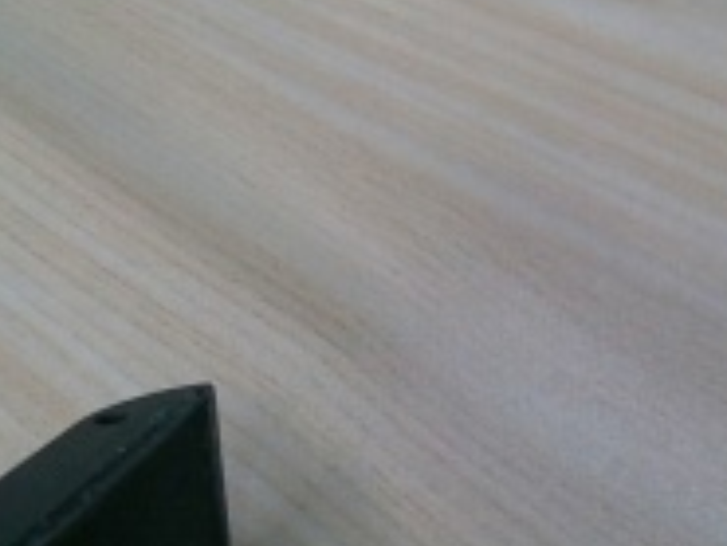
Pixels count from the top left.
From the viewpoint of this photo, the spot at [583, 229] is 0.12 metres away.
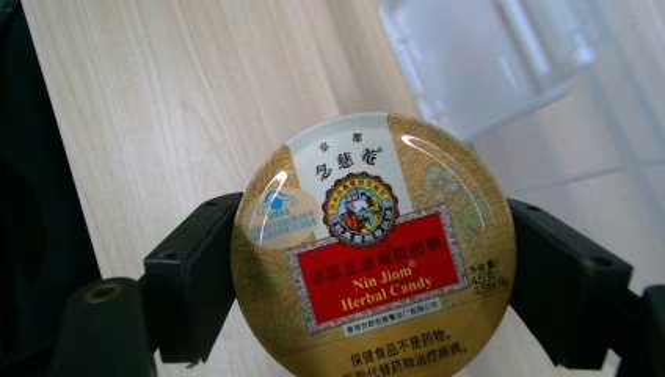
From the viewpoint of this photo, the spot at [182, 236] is 0.07 metres away.
